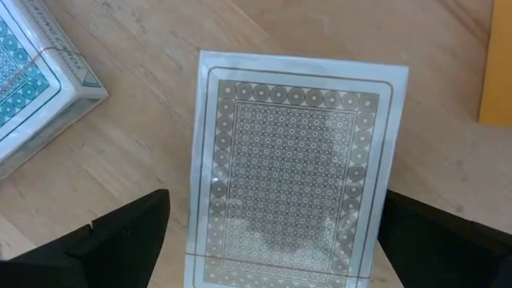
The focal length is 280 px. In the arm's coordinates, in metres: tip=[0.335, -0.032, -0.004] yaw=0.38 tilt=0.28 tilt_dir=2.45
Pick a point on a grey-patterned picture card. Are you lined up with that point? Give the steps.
Grey-patterned picture card: pixel (290, 170)
Going straight down, the gripper lands at: (266, 196)
Offset right in the picture ≈ 0.009 m
Offset up in the picture ≈ 0.014 m
Picture right, in the arm's axes = (cos(yaw), sin(yaw)) = (cos(0.38), sin(0.38)) = (0.929, 0.371)
Picture up, in the arm's axes = (-sin(yaw), cos(yaw)) = (-0.371, 0.929)
Move = offset right * picture right + offset up * picture up = 0.009 * (0.929, 0.371) + 0.014 * (-0.371, 0.929) = (0.003, 0.016) m
Target = tip + move = (0.335, -0.032) + (0.003, 0.016) = (0.338, -0.016) m
Length of the move = sqrt(0.003^2 + 0.016^2) = 0.016 m
Lined up (within 0.02 m)? 0.016 < 0.02, so yes
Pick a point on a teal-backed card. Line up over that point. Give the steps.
Teal-backed card: pixel (8, 85)
Going straight down, the gripper lands at: (266, 196)
Offset right in the picture ≈ -0.091 m
Offset up in the picture ≈ 0.043 m
Picture right, in the arm's axes = (cos(yaw), sin(yaw)) = (cos(0.38), sin(0.38)) = (0.929, 0.371)
Picture up, in the arm's axes = (-sin(yaw), cos(yaw)) = (-0.371, 0.929)
Move = offset right * picture right + offset up * picture up = -0.091 * (0.929, 0.371) + 0.043 * (-0.371, 0.929) = (-0.100, 0.006) m
Target = tip + move = (0.335, -0.032) + (-0.100, 0.006) = (0.235, -0.026) m
Length of the move = sqrt((-0.100)^2 + 0.006^2) = 0.100 m
Already lined up (within 0.02 m)? 0.100 >= 0.02, so no
